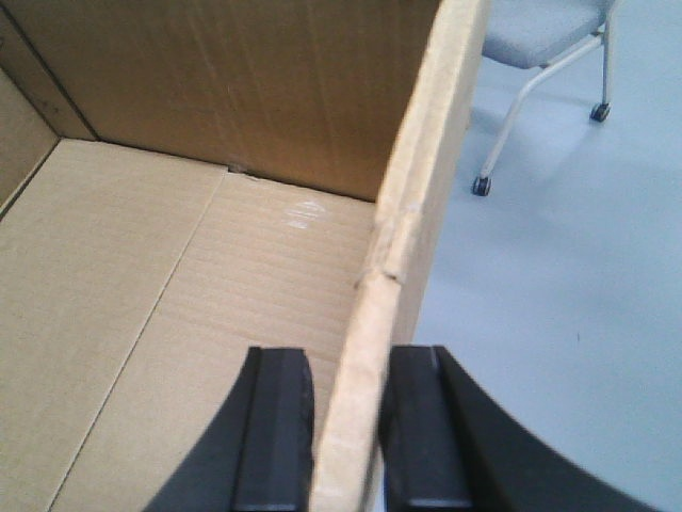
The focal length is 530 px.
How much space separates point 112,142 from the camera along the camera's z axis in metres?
0.397

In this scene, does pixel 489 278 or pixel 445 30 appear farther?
pixel 489 278

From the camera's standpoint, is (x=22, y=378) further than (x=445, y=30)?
Yes

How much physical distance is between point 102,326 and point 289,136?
0.159m

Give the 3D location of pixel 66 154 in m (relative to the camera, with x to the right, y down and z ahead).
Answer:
(-0.192, -0.059, 0.374)

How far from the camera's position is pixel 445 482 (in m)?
0.077

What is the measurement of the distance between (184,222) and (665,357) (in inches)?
40.65

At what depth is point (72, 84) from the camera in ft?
1.217

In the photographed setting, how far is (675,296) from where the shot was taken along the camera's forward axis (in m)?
1.036

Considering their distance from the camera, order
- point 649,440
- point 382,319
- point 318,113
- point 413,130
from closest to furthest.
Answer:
1. point 382,319
2. point 413,130
3. point 318,113
4. point 649,440

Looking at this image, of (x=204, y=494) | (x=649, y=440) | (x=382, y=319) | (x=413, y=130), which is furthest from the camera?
(x=649, y=440)

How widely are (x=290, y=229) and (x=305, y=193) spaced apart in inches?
1.07

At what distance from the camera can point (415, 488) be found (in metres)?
0.076

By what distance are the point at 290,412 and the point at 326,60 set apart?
0.708ft

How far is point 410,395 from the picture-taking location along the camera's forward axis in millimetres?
94

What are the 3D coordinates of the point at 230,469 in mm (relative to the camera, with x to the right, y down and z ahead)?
(-16, 33, 76)

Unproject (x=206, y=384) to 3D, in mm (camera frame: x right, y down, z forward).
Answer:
(-72, 78, 284)

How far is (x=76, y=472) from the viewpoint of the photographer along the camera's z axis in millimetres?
283

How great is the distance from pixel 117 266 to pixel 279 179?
0.116 m

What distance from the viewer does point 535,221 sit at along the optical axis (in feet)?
3.480

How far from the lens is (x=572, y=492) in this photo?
65mm

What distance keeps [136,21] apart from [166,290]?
0.505 ft

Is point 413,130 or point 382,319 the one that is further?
point 413,130
